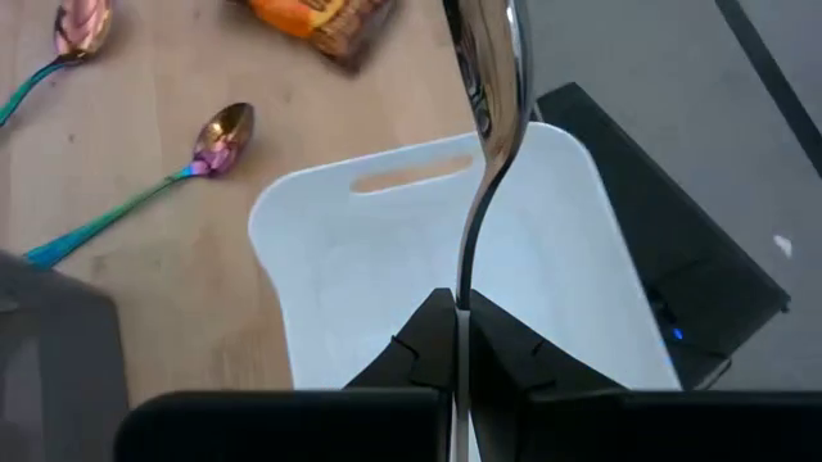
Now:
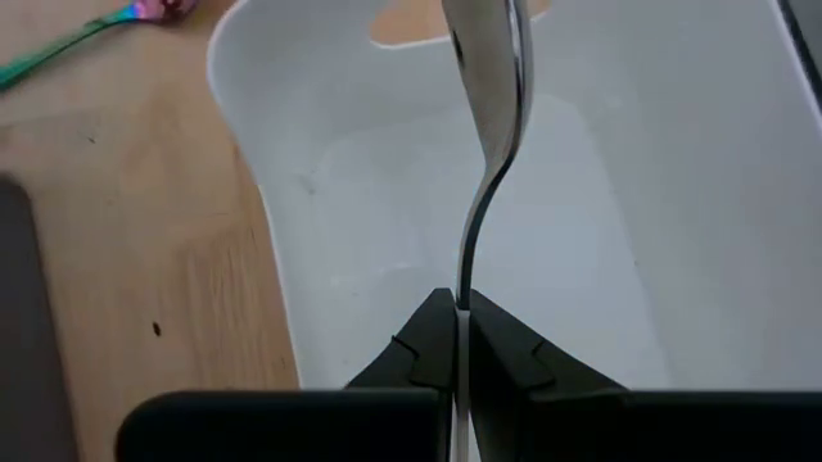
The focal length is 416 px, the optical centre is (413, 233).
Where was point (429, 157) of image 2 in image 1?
[400, 271]
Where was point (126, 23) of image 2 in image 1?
[186, 179]
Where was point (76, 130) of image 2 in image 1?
[148, 257]
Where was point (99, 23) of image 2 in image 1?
[169, 179]
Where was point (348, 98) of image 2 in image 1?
[341, 228]
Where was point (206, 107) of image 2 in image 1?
[239, 237]
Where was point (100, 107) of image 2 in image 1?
[165, 239]
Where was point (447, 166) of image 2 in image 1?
[413, 278]
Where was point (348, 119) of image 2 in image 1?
[341, 244]
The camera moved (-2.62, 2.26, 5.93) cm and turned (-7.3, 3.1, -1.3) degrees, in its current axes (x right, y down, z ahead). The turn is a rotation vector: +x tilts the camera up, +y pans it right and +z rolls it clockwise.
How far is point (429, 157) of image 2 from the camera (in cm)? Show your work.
In image 1: (400, 271)
Lens distortion: small
Corrected for the turn = (400, 271) rotated by (7.3, -3.1, 1.3) degrees = (377, 217)
Shift in y = 217 - 157 = 60 px
Pixels from centre = 217 - 233 = -16 px
Depth = (focal length × move down - pixels from centre × move ahead) / shift = (416 × 2.26 - (-16) × 5.93) / 60 = (940.16 - (-94.88)) / 60 = 1035.04 / 60 = 17.3 cm
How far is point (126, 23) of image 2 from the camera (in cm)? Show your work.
In image 1: (186, 179)
Lens distortion: small
Corrected for the turn = (186, 179) rotated by (7.3, -3.1, 1.3) degrees = (151, 115)
Shift in y = 115 - 23 = 92 px
Pixels from centre = 115 - 233 = -118 px
Depth = (focal length × move down - pixels from centre × move ahead) / shift = (416 × 2.26 - (-118) × 5.93) / 92 = (940.16 - (-699.74)) / 92 = 1639.9 / 92 = 17.8 cm
